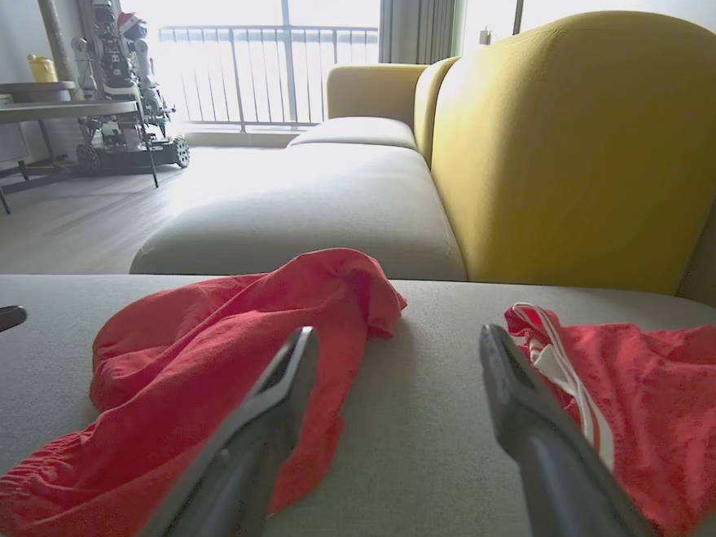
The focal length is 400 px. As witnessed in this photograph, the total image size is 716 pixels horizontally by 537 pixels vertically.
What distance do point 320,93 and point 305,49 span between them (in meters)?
0.349

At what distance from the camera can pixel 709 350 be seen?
0.296 metres

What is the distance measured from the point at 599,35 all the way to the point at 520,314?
1.251 ft

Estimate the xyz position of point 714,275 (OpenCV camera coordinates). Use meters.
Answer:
(0.472, 0.010, 0.493)

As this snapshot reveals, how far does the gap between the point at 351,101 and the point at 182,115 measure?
183.8cm

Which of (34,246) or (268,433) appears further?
(34,246)

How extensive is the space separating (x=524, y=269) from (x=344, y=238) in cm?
28.6

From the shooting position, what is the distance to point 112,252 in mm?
1544

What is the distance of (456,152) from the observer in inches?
33.98

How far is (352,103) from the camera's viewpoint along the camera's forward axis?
8.492 ft

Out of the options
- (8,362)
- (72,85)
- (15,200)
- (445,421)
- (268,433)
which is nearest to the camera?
(268,433)

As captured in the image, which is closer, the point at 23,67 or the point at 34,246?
the point at 34,246

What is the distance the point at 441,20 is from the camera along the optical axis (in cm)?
299.9

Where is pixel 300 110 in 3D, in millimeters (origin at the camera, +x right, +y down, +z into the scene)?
(-487, -1355, 3547)

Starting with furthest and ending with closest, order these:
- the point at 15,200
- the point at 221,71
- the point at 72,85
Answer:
1. the point at 221,71
2. the point at 72,85
3. the point at 15,200

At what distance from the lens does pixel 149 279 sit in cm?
49.3

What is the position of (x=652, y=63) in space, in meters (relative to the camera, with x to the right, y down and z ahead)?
(0.344, -0.242, 0.443)

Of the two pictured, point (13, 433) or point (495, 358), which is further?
point (13, 433)

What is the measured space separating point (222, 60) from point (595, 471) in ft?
13.032

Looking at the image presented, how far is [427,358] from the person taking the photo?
0.326 metres

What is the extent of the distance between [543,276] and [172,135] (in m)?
2.857

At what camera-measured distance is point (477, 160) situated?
65.2cm

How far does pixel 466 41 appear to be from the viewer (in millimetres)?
2434
